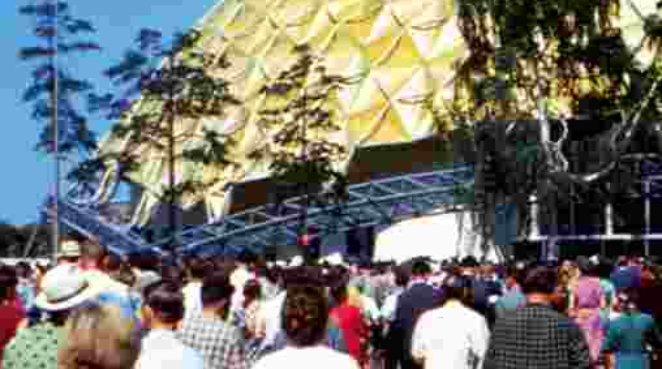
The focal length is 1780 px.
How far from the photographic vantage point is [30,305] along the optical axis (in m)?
20.0

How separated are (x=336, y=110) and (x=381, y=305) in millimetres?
30247

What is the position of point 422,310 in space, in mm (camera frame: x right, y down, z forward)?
(981, 1350, 19008)

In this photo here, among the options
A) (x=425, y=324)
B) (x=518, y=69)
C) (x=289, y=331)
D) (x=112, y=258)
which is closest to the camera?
(x=289, y=331)

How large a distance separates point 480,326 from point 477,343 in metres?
0.16

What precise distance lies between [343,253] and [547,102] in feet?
45.5

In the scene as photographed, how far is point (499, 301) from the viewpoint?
63.7 feet

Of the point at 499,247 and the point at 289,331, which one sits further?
the point at 499,247

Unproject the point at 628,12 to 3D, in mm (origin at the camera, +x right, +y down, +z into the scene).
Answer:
(9617, -5556, 57343)

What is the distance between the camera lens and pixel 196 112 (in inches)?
1991

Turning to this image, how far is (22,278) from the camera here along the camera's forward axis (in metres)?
24.3

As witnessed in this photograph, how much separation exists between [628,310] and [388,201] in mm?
38782

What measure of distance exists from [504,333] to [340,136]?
4689cm

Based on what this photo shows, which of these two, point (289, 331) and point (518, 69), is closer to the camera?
point (289, 331)

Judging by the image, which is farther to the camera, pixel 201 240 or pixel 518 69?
pixel 201 240

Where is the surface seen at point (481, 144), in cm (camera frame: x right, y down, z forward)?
(401, -108, 4734)

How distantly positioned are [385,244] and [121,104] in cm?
1281

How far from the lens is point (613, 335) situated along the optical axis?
1781 centimetres

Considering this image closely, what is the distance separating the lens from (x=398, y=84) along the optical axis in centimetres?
5883

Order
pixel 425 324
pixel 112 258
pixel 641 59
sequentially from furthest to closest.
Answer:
pixel 641 59 > pixel 112 258 > pixel 425 324

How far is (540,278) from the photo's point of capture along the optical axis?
38.3ft

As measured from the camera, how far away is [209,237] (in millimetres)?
58558

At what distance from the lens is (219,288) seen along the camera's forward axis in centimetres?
1074
